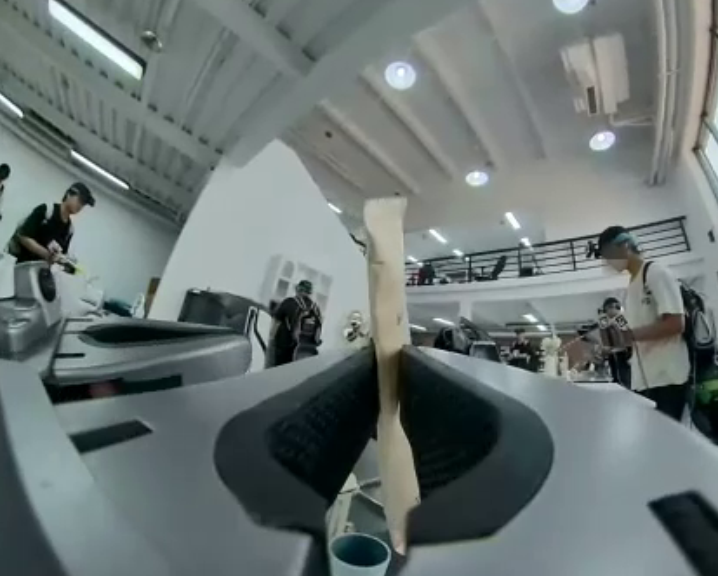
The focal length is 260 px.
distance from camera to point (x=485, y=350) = 2.14m
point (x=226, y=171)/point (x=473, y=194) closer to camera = point (x=226, y=171)
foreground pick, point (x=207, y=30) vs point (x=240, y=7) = point (x=240, y=7)
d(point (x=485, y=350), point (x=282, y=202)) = 3.17m
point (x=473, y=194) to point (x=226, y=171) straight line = 5.76m
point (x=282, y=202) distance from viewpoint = 3.60m
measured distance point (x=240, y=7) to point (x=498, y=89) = 4.61m
